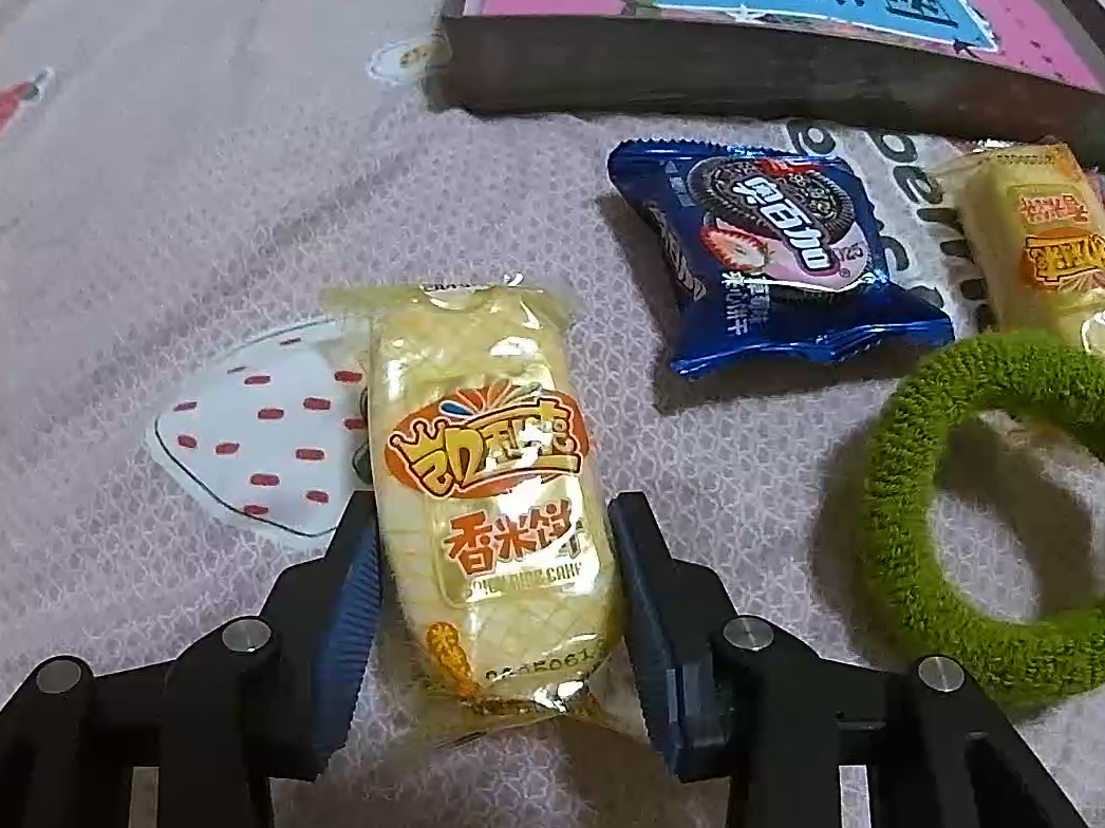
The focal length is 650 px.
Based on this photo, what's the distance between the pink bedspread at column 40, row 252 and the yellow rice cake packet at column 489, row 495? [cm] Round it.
18
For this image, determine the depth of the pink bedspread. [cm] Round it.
18
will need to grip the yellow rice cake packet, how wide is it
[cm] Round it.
4
